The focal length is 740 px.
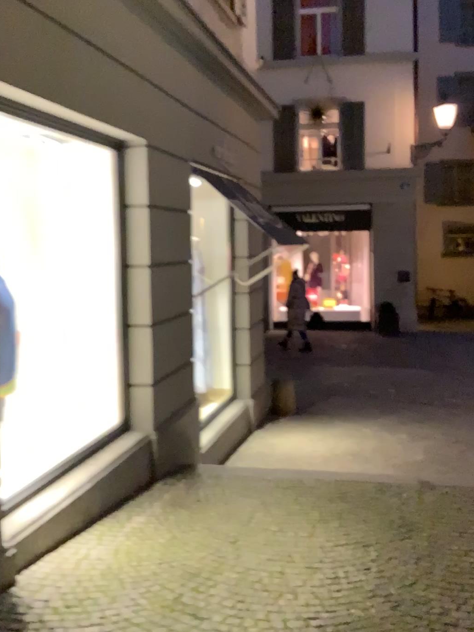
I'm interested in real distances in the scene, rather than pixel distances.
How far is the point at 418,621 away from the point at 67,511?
1754mm

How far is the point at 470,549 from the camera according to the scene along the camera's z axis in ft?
11.9

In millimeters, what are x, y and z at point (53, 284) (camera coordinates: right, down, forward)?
(-1232, -212, 4944)

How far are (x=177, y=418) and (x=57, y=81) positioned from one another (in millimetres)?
2439

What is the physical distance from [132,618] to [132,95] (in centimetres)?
300

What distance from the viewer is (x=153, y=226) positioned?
4.96m

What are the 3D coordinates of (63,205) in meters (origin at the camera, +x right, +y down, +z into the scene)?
(-1.16, -0.74, 4.92)

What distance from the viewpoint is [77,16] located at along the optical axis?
369 centimetres

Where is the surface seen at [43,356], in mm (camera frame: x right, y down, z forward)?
(-1287, 269, 4923)

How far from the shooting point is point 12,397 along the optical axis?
4770mm

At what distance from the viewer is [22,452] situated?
4.69 m

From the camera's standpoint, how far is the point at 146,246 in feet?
16.2

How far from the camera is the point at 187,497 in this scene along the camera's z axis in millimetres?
4444

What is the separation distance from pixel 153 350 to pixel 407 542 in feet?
6.78

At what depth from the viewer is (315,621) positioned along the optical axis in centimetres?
286

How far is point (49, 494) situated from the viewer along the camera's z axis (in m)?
3.58

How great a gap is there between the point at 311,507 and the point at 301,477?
2.01 feet
